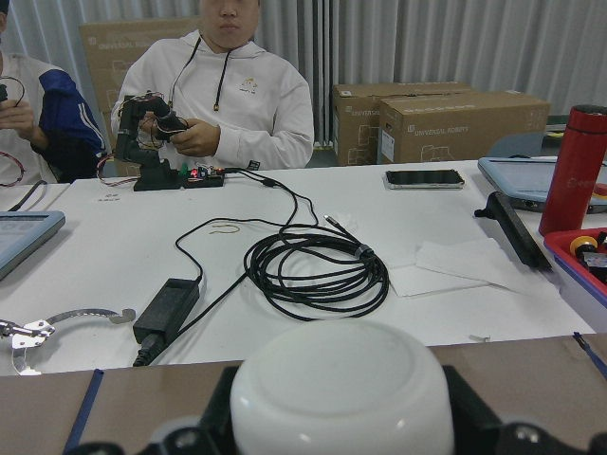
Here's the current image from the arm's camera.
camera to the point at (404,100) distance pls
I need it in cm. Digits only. 265.0
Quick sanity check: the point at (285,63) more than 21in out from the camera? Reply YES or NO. YES
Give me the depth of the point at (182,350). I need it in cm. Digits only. 55.3
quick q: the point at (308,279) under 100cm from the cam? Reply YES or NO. YES
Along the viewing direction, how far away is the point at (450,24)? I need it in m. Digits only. 3.010
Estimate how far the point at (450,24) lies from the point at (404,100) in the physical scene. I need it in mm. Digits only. 826
